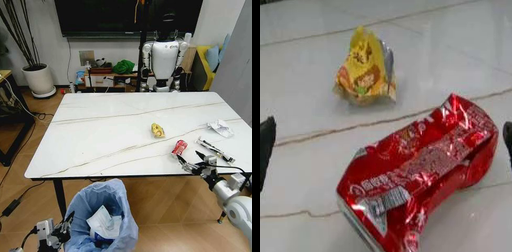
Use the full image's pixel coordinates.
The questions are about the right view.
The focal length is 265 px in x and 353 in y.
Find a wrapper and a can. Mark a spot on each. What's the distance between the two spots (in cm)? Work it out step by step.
Wrapper: at (365, 70), depth ~ 32.5 cm
Can: at (424, 174), depth ~ 16.6 cm
Difference in the image plane ~ 8.1 cm
Depth difference = 32.5 - 16.6 = 15.9 cm
Straight-line distance = sqrt(difference in the image plane**2 + depth difference**2) = sqrt(8.1**2 + 15.9**2) = 17.8 cm
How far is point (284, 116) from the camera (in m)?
0.344
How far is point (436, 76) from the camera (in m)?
0.336
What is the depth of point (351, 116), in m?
0.312
